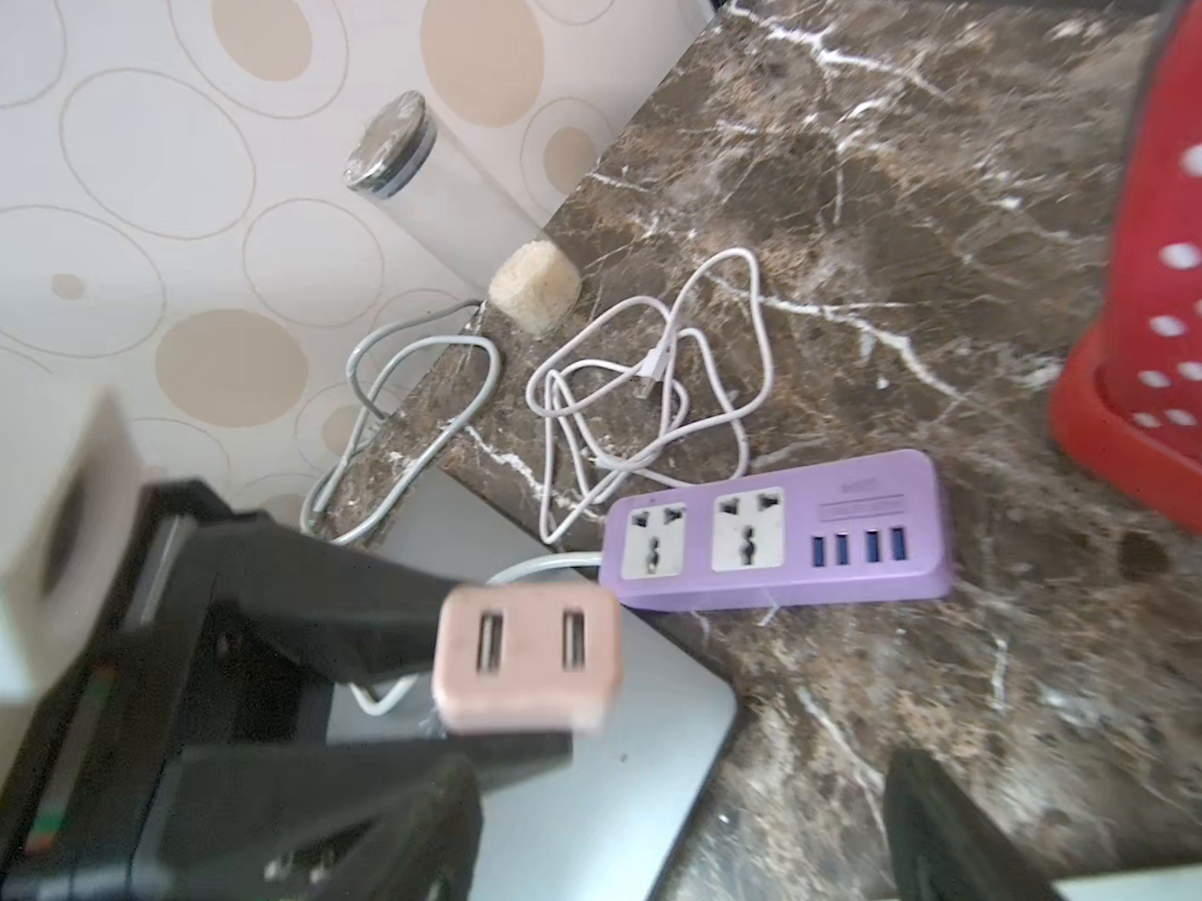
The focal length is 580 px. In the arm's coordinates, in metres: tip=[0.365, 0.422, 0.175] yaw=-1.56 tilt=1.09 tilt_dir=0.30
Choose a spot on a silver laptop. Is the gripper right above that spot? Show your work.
Silver laptop: at (583, 829)
Where the gripper would land: (890, 813)
Gap right in the image ~ -0.132 m
Gap up in the image ~ -0.006 m
Image right, in the arm's axes = (cos(yaw), sin(yaw)) = (cos(-1.56), sin(-1.56)) = (0.011, -1.000)
Image up, in the arm's axes = (-sin(yaw), cos(yaw)) = (1.000, 0.011)
Move = gap right * image right + gap up * image up = -0.132 * (0.011, -1.000) + (-0.006) * (1.000, 0.011) = (-0.007, 0.132) m
Goal = tip + move = (0.365, 0.422) + (-0.007, 0.132) = (0.358, 0.554) m
Distance to move = sqrt((-0.007)**2 + 0.132**2) = 0.132 m
Lined up (within 0.02 m)? 0.132 >= 0.02, so no
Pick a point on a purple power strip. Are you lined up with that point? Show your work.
Purple power strip: at (834, 532)
Where the gripper would land: (890, 813)
Gap right in the image ~ 0.001 m
Gap up in the image ~ 0.091 m
Image right, in the arm's axes = (cos(yaw), sin(yaw)) = (cos(-1.56), sin(-1.56)) = (0.011, -1.000)
Image up, in the arm's axes = (-sin(yaw), cos(yaw)) = (1.000, 0.011)
Move = gap right * image right + gap up * image up = 0.001 * (0.011, -1.000) + 0.091 * (1.000, 0.011) = (0.091, 0.000) m
Goal = tip + move = (0.365, 0.422) + (0.091, 0.000) = (0.456, 0.422) m
Distance to move = sqrt(0.091**2 + 0.000**2) = 0.091 m
Lined up (within 0.02 m)? 0.091 >= 0.02, so no
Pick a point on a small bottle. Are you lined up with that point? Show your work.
Small bottle: at (411, 167)
Where the gripper would land: (890, 813)
Gap right in the image ~ -0.190 m
Gap up in the image ~ 0.304 m
Image right, in the arm's axes = (cos(yaw), sin(yaw)) = (cos(-1.56), sin(-1.56)) = (0.011, -1.000)
Image up, in the arm's axes = (-sin(yaw), cos(yaw)) = (1.000, 0.011)
Move = gap right * image right + gap up * image up = -0.190 * (0.011, -1.000) + 0.304 * (1.000, 0.011) = (0.302, 0.193) m
Goal = tip + move = (0.365, 0.422) + (0.302, 0.193) = (0.667, 0.615) m
Distance to move = sqrt(0.302**2 + 0.193**2) = 0.358 m
Lined up (within 0.02 m)? 0.358 >= 0.02, so no
